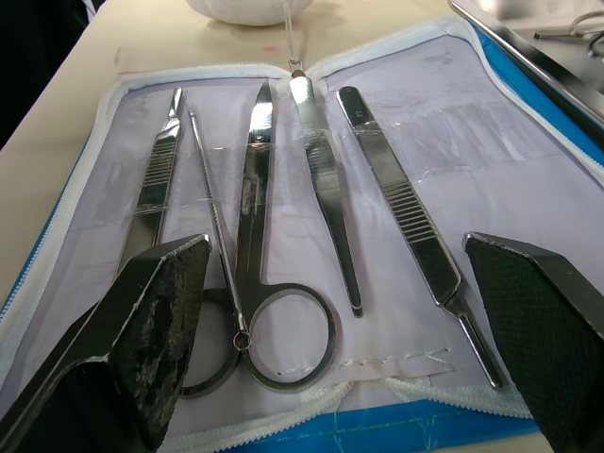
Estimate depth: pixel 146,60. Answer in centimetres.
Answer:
21.1 centimetres
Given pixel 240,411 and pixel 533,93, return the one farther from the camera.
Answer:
pixel 533,93
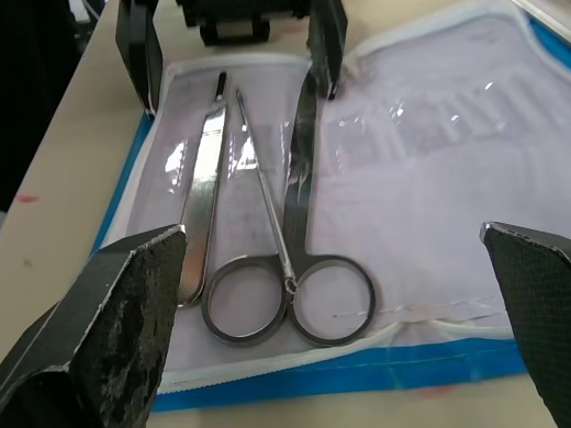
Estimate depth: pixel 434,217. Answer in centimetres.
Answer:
12.8 centimetres
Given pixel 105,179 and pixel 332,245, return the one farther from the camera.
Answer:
pixel 105,179
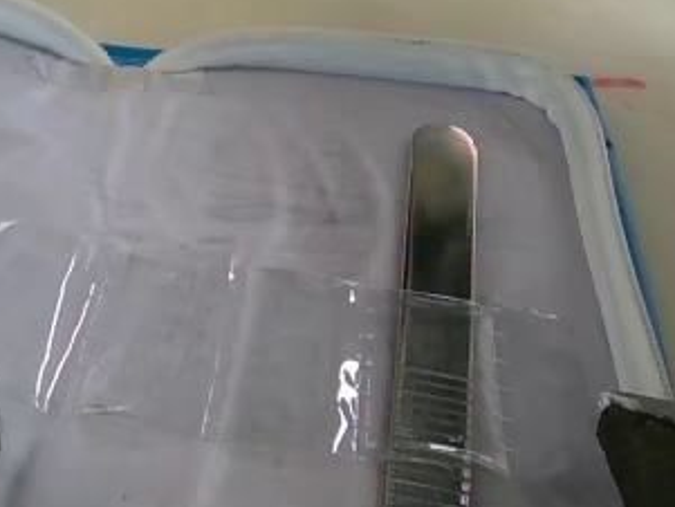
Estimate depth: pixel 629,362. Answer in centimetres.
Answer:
12.6 centimetres
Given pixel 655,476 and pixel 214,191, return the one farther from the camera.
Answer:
pixel 214,191
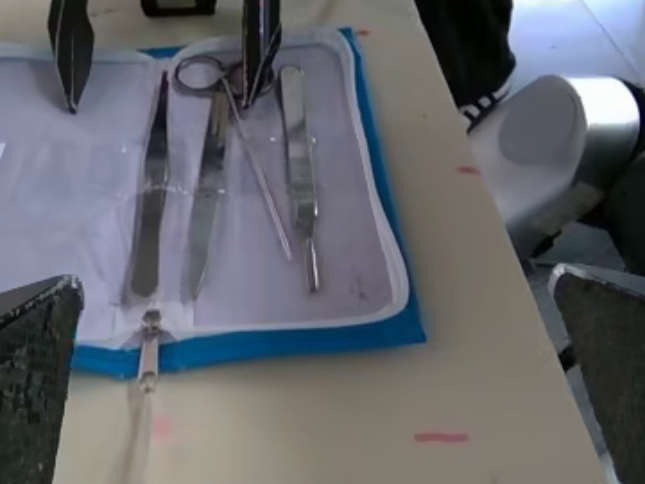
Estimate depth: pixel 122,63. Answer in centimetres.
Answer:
31.7 centimetres
